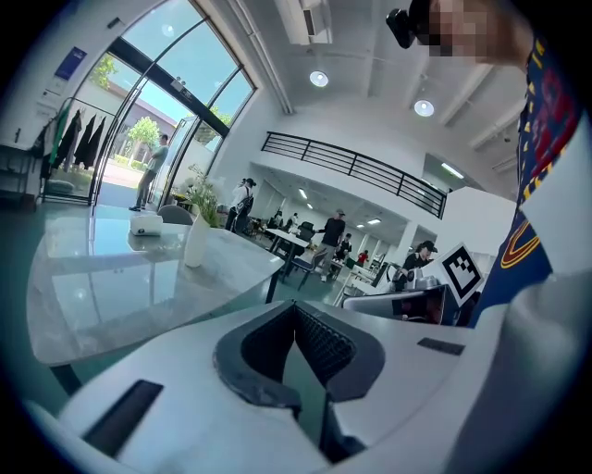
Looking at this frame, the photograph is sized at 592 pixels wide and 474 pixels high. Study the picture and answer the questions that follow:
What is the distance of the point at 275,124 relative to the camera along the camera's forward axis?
172.95 inches

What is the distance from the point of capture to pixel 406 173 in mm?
3311

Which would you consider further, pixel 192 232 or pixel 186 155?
pixel 186 155

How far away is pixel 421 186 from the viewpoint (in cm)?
319.8

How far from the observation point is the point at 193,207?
3012 millimetres

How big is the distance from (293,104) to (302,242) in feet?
17.931

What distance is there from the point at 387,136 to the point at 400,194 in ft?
6.668

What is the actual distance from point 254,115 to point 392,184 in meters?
4.683

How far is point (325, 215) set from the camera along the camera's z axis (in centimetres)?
646.7

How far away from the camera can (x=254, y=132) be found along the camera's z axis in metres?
3.862

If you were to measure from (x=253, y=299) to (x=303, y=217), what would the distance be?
17.710ft

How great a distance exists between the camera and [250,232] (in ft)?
18.908

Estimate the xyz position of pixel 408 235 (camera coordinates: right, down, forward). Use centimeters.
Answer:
(316.5, 6.9, 325.3)

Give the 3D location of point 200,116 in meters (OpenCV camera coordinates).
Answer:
(-2.230, -2.774, 2.334)

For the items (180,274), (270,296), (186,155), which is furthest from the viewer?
(186,155)

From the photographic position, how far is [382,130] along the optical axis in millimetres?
3535

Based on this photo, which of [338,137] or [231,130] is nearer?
[231,130]
